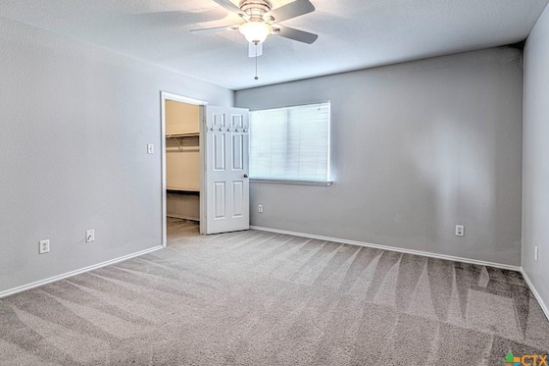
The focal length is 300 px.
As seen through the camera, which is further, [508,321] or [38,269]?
[38,269]

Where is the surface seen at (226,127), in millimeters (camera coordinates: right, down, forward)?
(-770, -908, 4744)

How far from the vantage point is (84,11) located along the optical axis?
240 cm

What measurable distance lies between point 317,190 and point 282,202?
0.65 metres

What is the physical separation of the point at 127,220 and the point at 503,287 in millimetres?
4011

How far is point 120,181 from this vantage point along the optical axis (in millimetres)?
3481

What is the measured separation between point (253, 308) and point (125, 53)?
312 cm

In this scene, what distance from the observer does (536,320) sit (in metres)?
2.21

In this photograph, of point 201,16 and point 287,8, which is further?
point 201,16

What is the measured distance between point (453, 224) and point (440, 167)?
0.68m

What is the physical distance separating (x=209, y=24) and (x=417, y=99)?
8.55 feet

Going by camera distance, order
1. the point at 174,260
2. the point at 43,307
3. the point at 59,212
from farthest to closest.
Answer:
the point at 174,260 → the point at 59,212 → the point at 43,307

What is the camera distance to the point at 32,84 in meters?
2.69

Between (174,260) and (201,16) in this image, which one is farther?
(174,260)

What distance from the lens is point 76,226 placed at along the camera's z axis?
10.1 feet

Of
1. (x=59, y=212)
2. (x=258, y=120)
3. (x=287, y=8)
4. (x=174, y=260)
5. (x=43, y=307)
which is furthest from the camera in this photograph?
(x=258, y=120)

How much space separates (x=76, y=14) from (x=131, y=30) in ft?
1.49

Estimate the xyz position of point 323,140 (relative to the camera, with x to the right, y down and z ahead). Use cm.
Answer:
(72, -63, 437)

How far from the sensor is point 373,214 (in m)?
4.03

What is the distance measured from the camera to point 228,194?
4805 mm

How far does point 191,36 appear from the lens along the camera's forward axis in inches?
116

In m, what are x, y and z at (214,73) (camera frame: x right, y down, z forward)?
(-0.86, -1.57, 4.16)

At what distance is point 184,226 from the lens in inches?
210
